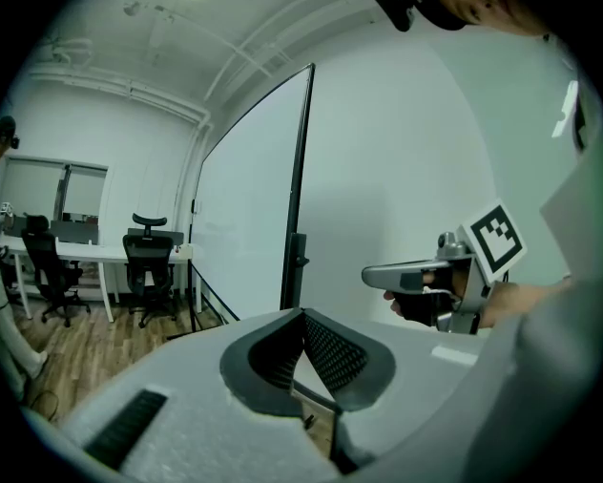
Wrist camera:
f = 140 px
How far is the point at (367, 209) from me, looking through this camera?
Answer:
~63.2 cm
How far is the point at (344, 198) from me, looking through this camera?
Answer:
~70.3 cm
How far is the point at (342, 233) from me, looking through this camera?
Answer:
~70.3 cm
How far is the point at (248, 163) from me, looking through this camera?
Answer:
~44.5 cm
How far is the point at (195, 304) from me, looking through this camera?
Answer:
~164.7 cm
